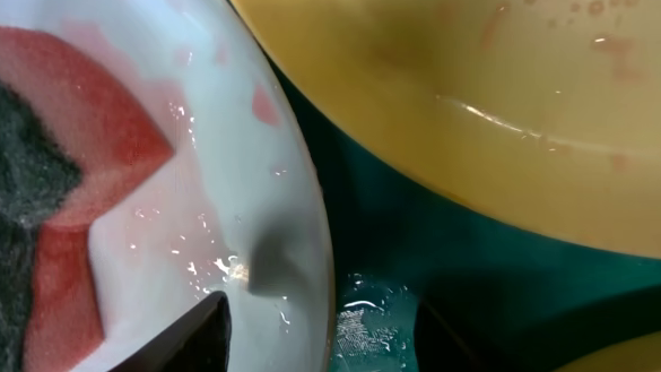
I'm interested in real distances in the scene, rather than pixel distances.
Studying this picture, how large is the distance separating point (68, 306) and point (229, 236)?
0.057 meters

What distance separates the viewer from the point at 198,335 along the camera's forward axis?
0.073m

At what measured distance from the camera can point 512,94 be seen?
76mm

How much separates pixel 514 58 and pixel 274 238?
0.225 feet

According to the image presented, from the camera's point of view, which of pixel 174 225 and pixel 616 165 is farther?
pixel 174 225

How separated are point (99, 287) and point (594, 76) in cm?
14.5

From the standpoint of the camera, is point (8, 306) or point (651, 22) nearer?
point (651, 22)

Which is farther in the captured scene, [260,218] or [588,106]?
[260,218]

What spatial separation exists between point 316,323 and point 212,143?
2.16 inches

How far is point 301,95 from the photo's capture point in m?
0.087

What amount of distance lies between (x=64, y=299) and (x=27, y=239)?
0.022m

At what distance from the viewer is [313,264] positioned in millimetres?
93

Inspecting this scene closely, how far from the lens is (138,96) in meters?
0.095

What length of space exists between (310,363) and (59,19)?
0.382 ft

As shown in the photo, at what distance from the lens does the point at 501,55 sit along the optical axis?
75mm

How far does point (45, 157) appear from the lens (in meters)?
0.076

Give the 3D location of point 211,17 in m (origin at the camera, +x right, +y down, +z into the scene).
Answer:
(-0.028, -0.039, 0.083)

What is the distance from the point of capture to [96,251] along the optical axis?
0.113 metres

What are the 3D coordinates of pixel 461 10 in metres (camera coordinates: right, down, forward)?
(0.027, -0.036, 0.075)

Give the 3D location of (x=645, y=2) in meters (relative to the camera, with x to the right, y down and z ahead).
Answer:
(0.058, -0.034, 0.068)

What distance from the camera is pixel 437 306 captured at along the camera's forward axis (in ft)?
0.281
